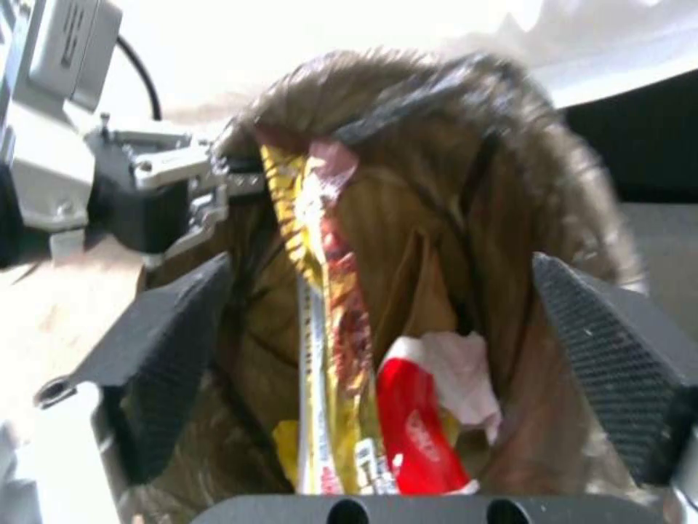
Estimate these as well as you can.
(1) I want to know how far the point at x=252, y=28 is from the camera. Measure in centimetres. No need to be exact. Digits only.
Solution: 46
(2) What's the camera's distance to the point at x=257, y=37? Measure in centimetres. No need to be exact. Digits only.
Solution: 46
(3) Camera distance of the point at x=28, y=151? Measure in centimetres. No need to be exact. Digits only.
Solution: 15
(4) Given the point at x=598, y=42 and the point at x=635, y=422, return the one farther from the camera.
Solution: point at x=598, y=42
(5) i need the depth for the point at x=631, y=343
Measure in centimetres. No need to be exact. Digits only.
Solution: 8
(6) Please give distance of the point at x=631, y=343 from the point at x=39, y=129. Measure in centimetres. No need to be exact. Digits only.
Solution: 22
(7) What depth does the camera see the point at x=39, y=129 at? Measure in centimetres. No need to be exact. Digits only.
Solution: 15
